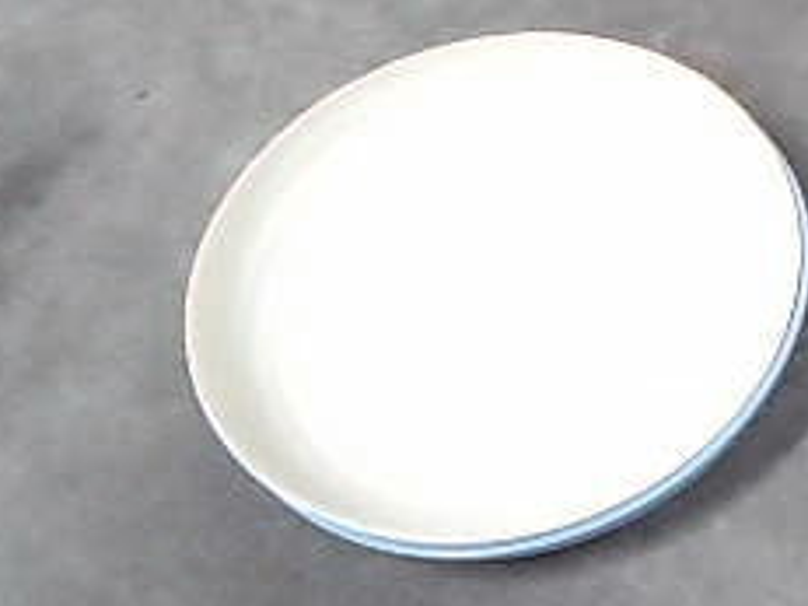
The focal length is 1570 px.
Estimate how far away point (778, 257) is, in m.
0.498
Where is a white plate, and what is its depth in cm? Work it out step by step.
Position in the image: (491, 278)
Endpoints: (287, 507), (712, 81)
Span in pixels = sqrt((712 - 287)^2 + (507 - 81)^2) = 602 px
Physical span ≈ 19.9 cm
Distance = focal length * physical span / span in pixels = 1570 * 19.9 / 602 = 51.9 cm
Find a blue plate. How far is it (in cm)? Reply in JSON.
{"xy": [526, 544], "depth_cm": 46.3}
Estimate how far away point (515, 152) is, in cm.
56.1
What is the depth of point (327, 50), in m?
0.633
